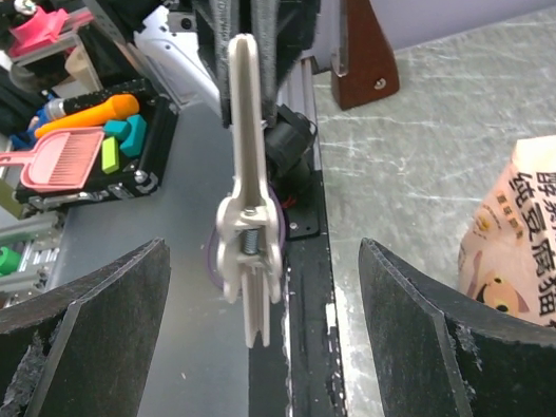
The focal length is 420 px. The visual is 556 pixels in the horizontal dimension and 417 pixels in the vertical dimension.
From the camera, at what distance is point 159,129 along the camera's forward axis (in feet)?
2.53

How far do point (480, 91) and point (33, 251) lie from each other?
2.766 feet

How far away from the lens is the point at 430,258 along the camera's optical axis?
1.745 feet

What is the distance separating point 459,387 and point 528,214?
0.33 metres

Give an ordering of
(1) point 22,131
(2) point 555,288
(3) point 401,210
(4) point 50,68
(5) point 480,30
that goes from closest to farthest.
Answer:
(2) point 555,288, (3) point 401,210, (5) point 480,30, (4) point 50,68, (1) point 22,131

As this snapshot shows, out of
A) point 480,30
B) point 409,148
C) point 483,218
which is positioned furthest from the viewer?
point 480,30

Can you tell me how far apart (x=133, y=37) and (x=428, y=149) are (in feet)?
1.44

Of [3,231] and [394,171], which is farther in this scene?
[3,231]

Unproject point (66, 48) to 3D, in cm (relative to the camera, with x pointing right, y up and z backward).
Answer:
(-62.5, 47.5, -120.5)

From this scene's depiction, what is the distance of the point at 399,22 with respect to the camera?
74.5cm

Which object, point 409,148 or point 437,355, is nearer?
point 437,355

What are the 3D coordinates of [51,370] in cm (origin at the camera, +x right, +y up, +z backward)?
(-4.0, -2.9, -7.4)

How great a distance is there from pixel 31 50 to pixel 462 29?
1.18 metres

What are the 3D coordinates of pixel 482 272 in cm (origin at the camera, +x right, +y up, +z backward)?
(19.7, -6.2, -39.8)

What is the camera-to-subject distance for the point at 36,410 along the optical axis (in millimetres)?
70

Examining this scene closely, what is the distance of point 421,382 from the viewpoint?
0.280 feet

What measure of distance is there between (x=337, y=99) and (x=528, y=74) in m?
0.30

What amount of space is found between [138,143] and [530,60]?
660 mm

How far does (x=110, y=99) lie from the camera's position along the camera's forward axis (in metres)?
0.76

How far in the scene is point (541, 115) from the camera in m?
0.58

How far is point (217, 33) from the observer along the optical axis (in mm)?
154

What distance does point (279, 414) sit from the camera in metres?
0.49

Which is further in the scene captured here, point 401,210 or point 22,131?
point 22,131
